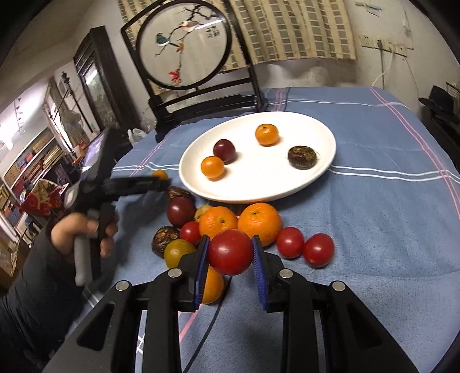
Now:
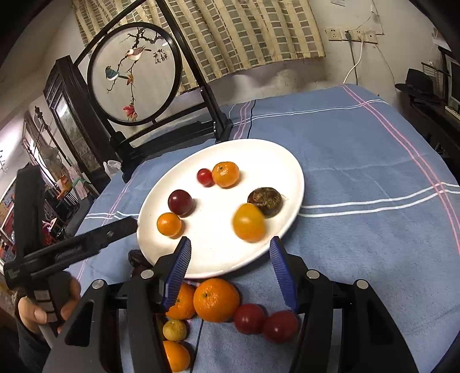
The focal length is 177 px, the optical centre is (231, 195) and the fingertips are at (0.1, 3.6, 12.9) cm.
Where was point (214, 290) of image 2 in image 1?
[262, 210]
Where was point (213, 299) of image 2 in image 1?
[261, 217]
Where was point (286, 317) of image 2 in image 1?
[325, 239]
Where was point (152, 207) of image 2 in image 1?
[193, 156]
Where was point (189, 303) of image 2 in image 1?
[233, 225]
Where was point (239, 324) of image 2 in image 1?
[282, 246]
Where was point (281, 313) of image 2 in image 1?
[320, 236]
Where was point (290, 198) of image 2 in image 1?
[323, 156]
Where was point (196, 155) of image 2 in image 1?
[238, 119]
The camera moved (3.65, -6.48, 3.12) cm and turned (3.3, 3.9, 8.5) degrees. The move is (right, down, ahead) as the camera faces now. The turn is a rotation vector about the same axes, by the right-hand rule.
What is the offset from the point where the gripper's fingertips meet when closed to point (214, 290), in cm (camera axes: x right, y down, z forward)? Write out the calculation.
In image 1: (262, 210)
Lens distortion: too large to triangulate
Depth by eye ≈ 14.0 cm
Right of the camera ≈ -1.5 cm
Down from the camera ≈ 8.5 cm
From the fingertips = (right, down, depth) − fingertips = (-1.5, 8.5, 14.0) − (0.1, 3.6, 12.9) = (-1.6, 4.9, 1.1) cm
If I closed now, would that point be between the fingertips? no
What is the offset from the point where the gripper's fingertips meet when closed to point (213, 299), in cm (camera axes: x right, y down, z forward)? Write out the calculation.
In image 1: (261, 217)
Lens distortion: too large to triangulate
Depth by eye ≈ 13.5 cm
Right of the camera ≈ -1.6 cm
Down from the camera ≈ 9.1 cm
From the fingertips = (right, down, depth) − fingertips = (-1.6, 9.1, 13.5) − (0.1, 3.6, 12.9) = (-1.7, 5.5, 0.6) cm
If I closed now, would that point be between the fingertips? no
